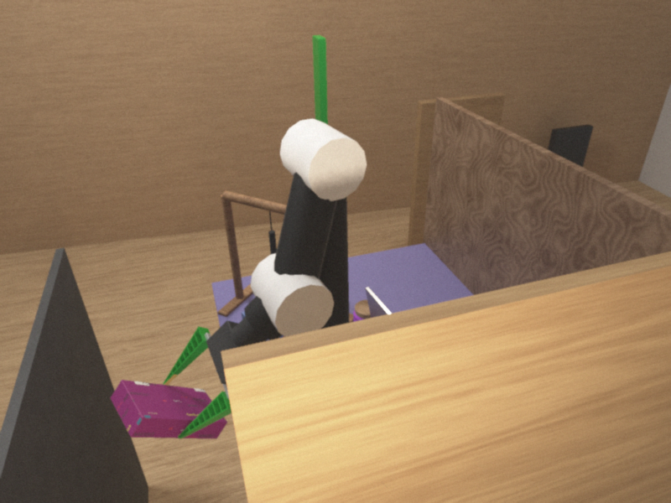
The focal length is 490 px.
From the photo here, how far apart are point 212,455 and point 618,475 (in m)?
1.63

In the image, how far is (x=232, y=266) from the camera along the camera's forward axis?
4.371 ft

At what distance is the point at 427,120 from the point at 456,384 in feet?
6.84

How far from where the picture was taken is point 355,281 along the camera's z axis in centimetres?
147.9

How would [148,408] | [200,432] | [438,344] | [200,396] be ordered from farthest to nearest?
[200,396] → [200,432] → [148,408] → [438,344]

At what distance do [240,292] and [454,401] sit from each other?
0.99 metres

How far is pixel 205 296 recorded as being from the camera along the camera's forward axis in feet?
9.37

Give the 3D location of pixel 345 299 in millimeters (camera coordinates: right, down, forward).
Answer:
(19, 87, 897)

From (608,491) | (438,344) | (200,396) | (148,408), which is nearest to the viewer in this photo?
(438,344)

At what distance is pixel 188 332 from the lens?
2589 millimetres

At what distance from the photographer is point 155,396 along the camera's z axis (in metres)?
0.84

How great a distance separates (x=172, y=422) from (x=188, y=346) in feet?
0.43

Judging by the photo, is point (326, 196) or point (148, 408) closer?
point (326, 196)

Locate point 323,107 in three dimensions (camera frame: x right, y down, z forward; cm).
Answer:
(-5.4, -64.0, 220.2)

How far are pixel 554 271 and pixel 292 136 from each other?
2.152 feet

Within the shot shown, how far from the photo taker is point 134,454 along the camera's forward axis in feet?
5.60

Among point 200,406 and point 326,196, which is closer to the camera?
point 326,196

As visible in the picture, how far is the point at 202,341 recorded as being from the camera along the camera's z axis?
856mm

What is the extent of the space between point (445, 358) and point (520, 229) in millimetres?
808

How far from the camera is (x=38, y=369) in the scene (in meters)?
0.96

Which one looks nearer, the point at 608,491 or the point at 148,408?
the point at 608,491

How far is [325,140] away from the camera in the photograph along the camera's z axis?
0.71m

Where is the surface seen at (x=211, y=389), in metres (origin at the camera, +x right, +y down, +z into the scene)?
(-0.563, 0.628, 2.253)
